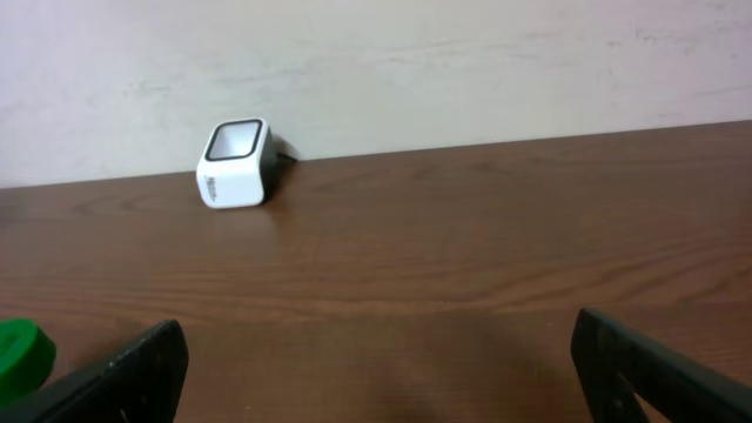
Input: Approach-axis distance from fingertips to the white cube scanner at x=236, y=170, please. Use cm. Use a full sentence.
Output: The approach depth from the fingertips to the white cube scanner at x=236, y=170 is about 37.8 centimetres.
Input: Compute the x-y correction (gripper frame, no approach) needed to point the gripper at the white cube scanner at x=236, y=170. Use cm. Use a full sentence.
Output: The in-plane displacement from the gripper axis to the white cube scanner at x=236, y=170 amounts to 17.1 centimetres to the left and 8.1 centimetres down.
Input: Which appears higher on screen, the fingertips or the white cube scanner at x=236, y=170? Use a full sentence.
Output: The white cube scanner at x=236, y=170 is higher in the shot.
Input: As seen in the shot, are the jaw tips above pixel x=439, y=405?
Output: Yes.
